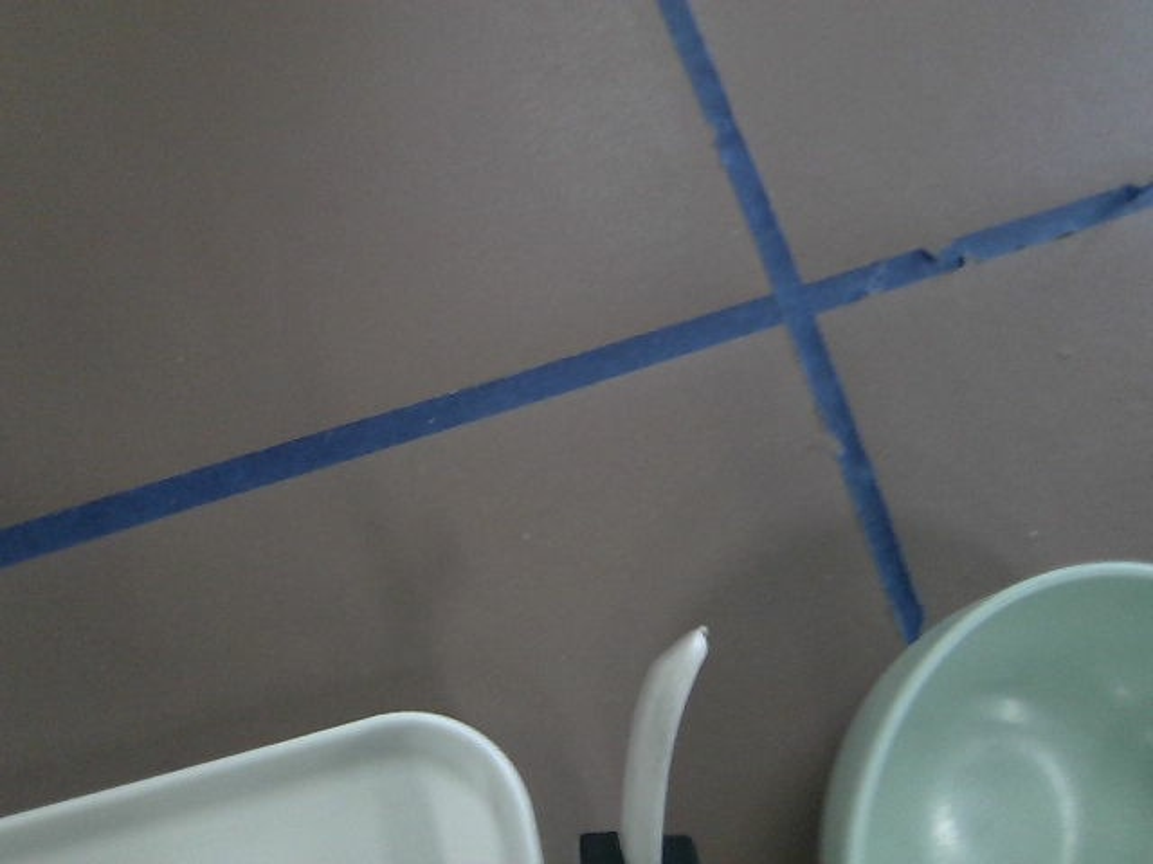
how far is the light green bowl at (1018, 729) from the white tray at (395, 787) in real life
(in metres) 0.172 m
